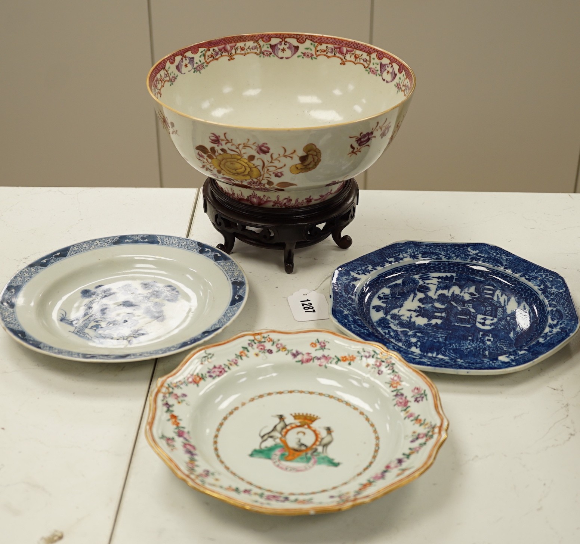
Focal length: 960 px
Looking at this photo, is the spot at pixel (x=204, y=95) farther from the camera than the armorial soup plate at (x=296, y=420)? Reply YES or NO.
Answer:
YES.
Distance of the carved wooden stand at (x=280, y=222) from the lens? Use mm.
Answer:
Roughly 960 mm from the viewpoint.
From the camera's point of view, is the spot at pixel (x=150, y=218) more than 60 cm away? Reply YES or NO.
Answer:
YES.
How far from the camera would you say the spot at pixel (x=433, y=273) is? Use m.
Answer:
Estimated at 0.971 m.
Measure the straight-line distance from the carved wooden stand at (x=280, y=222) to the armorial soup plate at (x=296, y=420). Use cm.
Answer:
They're about 23.5 cm apart.
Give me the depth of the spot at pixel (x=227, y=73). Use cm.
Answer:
Somewhere near 108.9 cm.
